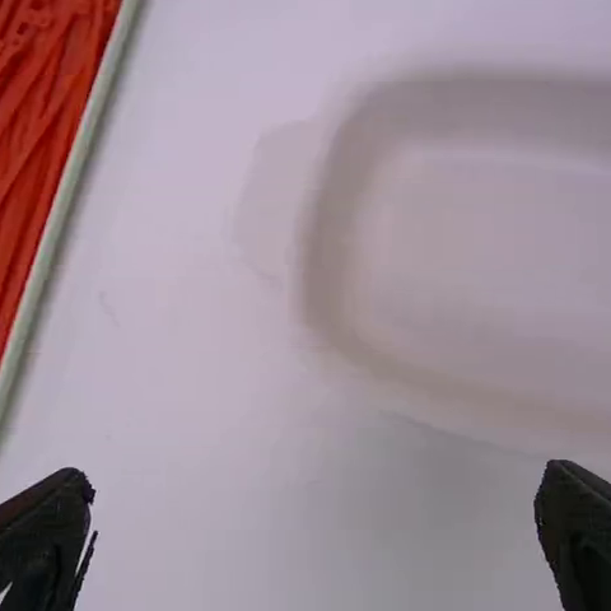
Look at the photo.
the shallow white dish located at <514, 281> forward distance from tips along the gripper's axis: 12.8 centimeters.
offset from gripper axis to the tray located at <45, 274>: 13.7 centimeters to the left, 2.1 centimeters down.
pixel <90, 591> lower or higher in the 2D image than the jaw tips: Lower.
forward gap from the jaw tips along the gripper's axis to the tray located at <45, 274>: 16.5 centimeters.
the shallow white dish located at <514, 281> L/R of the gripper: Right.
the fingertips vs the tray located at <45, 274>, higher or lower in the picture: Lower.
